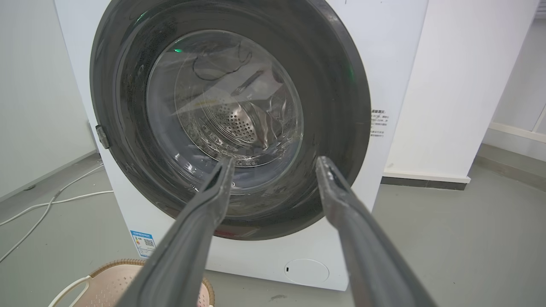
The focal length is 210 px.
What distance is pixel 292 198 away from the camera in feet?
1.307

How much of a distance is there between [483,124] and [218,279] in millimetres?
1080

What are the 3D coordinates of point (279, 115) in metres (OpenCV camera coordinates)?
(0.015, -0.067, 0.402)

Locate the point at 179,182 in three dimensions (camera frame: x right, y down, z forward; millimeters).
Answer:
(-197, 68, 453)

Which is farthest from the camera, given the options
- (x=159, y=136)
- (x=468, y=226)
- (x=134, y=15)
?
(x=468, y=226)

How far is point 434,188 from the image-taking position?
940mm

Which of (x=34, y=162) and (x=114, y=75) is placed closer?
(x=114, y=75)

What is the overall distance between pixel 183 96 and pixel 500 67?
1.002 m

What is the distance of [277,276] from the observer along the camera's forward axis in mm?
577

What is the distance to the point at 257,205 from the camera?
42.8cm

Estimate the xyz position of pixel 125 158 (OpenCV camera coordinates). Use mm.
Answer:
(-303, 16, 432)

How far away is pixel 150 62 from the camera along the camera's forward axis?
0.359m

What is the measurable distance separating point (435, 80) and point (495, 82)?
20.3 cm

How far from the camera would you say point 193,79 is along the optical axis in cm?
40.5

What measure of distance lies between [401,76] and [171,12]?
348 mm

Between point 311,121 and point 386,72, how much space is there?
12.6 centimetres

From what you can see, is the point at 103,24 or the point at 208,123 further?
the point at 208,123

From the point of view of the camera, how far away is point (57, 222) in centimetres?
80.3

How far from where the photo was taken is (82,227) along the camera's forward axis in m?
0.784

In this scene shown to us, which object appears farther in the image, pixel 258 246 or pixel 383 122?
pixel 258 246

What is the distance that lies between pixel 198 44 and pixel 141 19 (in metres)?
0.087

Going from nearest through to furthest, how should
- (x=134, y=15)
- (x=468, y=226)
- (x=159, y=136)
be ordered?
1. (x=134, y=15)
2. (x=159, y=136)
3. (x=468, y=226)

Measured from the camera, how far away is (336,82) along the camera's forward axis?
0.289 metres
